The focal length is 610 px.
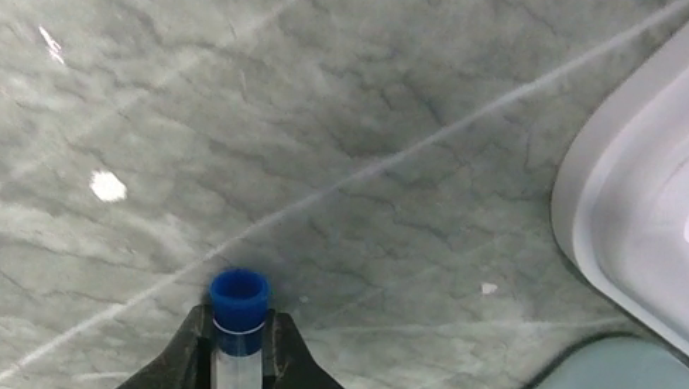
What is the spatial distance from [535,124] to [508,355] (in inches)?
2.85

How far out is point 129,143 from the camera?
4.71 inches

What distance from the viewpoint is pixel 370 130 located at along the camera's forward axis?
0.130m

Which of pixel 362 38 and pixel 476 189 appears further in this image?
pixel 476 189

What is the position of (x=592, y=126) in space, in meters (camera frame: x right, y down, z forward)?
(0.052, -0.014, 0.140)

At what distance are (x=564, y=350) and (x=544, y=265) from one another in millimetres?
35

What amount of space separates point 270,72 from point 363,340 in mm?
78

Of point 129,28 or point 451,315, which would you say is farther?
point 451,315

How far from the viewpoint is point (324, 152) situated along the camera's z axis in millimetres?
131

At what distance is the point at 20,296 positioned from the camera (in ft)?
0.433

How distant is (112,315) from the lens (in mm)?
141

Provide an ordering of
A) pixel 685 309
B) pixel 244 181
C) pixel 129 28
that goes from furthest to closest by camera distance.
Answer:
pixel 685 309 > pixel 244 181 > pixel 129 28

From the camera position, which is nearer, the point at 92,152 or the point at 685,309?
the point at 92,152

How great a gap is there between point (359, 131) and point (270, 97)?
0.80 inches

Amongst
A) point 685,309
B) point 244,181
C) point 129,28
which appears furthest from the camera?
point 685,309

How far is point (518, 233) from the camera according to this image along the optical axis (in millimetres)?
154

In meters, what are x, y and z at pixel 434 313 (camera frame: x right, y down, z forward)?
(0.023, 0.031, 0.163)

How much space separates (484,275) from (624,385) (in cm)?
4.6

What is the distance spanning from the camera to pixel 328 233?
0.465 feet

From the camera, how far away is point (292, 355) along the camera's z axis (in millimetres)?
107

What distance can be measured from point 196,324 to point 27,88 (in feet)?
0.188

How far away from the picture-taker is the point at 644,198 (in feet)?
0.442

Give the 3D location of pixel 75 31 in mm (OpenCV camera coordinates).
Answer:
(-48, -29, 107)
